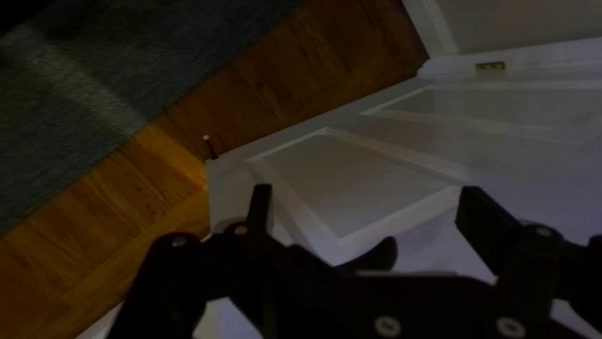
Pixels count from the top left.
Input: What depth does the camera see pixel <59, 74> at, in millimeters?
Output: 959
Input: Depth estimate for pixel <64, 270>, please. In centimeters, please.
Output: 108.3
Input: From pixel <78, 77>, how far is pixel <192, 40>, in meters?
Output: 0.333
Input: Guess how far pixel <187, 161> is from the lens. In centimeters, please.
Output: 112.3
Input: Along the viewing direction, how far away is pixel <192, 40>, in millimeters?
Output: 1040
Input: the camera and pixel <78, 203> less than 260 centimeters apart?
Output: yep
